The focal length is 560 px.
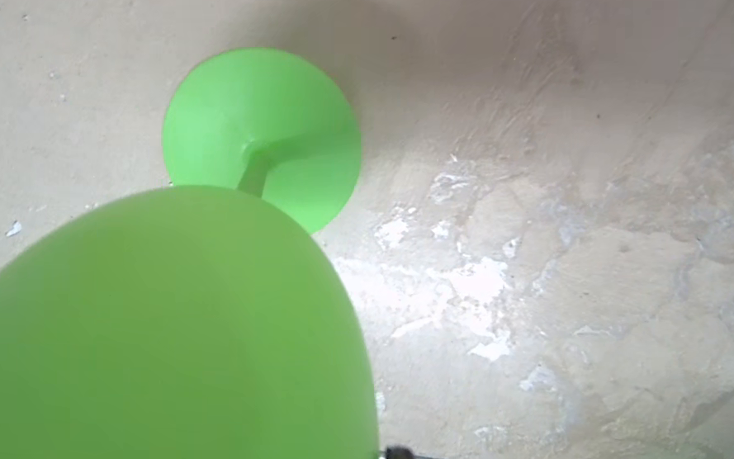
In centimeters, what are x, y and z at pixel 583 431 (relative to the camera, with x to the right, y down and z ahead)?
(10.4, 8.9, 27.5)

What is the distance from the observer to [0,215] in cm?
27.5

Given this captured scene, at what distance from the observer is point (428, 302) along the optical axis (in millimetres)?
266

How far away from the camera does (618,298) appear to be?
25.8cm

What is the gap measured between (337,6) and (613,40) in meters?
0.120

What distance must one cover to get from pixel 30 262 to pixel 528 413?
0.243 meters

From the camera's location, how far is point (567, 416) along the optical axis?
27.4cm

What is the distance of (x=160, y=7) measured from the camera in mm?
244

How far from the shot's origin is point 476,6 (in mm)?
232

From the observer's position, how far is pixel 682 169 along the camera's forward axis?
0.792 ft

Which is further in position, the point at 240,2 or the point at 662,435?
the point at 662,435

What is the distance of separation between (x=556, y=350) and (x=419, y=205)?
91 millimetres

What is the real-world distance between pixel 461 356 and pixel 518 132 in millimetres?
102

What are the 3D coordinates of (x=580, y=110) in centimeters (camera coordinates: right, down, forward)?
(9.4, -4.9, 23.9)

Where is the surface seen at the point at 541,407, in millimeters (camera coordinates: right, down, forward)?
(83, 78, 274)

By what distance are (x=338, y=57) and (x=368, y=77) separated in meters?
0.015

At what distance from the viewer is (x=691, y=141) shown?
238 mm

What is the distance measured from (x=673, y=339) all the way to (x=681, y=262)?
0.034 meters

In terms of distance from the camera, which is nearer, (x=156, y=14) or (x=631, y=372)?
(x=156, y=14)

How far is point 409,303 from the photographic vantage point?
267mm
